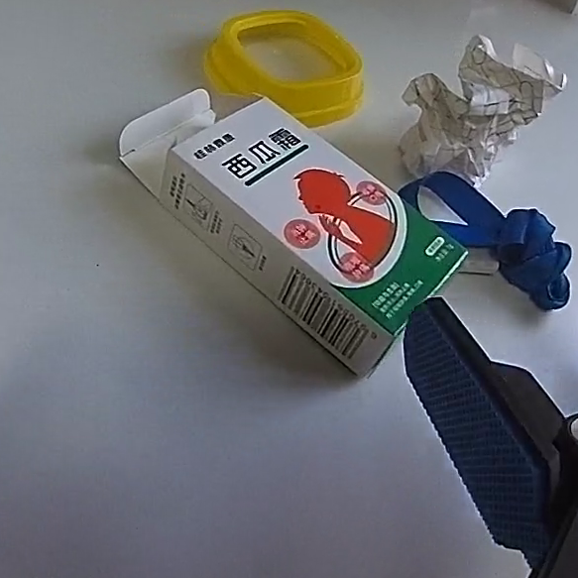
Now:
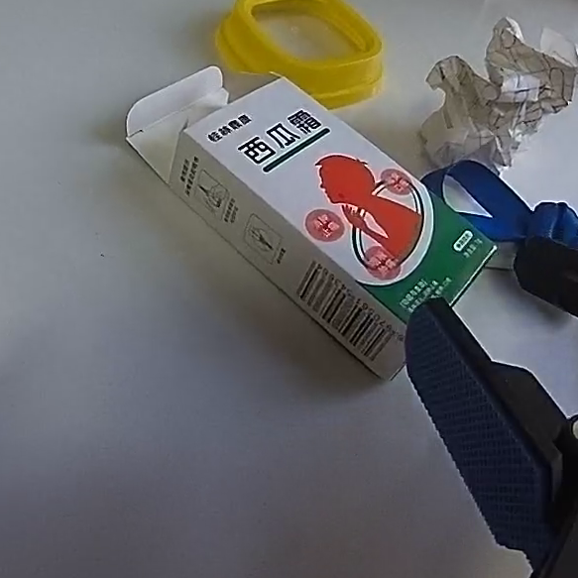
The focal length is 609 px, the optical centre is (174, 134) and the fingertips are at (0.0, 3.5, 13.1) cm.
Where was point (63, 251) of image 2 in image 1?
[59, 262]
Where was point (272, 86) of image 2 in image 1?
[254, 106]
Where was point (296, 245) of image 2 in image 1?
[276, 252]
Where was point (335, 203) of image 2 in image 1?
[312, 213]
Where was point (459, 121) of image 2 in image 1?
[432, 134]
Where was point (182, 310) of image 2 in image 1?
[173, 316]
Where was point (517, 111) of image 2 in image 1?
[488, 124]
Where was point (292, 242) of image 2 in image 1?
[273, 250]
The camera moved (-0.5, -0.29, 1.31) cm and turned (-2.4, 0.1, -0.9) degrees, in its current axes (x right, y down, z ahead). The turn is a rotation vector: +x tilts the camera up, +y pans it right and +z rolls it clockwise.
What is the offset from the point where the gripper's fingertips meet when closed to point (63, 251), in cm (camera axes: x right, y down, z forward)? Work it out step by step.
In image 1: (59, 262)
Lens distortion: small
Corrected for the turn = (59, 262) rotated by (2.4, -0.1, 0.9) degrees = (57, 234)
Disparity in y = 234 - 251 = -17 px
Pixels from centre = 234 - 134 = 100 px
Depth = (focal length × move down - pixels from centre × move ahead) / disparity = (609 × (-0.29) - 100 × 1.31) / (-17) = (-176.61 - 131) / (-17) = -307.61 / (-17) = 18.1 cm
Right of the camera ≈ -3.4 cm
Down from the camera ≈ 3.6 cm
From the fingertips = (right, down, depth) - fingertips = (-3.4, 3.6, 18.1) - (0.0, 3.5, 13.1) = (-3.4, 0.1, 5.0) cm
Between the fingers? no
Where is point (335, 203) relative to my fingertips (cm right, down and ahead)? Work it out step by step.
In image 1: (312, 213)
Lens distortion: small
Corrected for the turn = (312, 213) rotated by (2.4, -0.1, 0.9) degrees = (309, 189)
Disparity in x = 309 - 335 = -26 px
Pixels from centre = 309 - 174 = 135 px
Depth = (focal length × move right - pixels from centre × move ahead) / disparity = (609 × (-0.5) - 135 × 1.31) / (-26) = (-304.5 - 176.85) / (-26) = -481.35 / (-26) = 18.5 cm
Right of the camera ≈ 5.0 cm
Down from the camera ≈ 2.2 cm
From the fingertips = (right, down, depth) - fingertips = (5.0, 2.2, 18.5) - (0.0, 3.5, 13.1) = (5.0, -1.3, 5.4) cm
Between the fingers? no
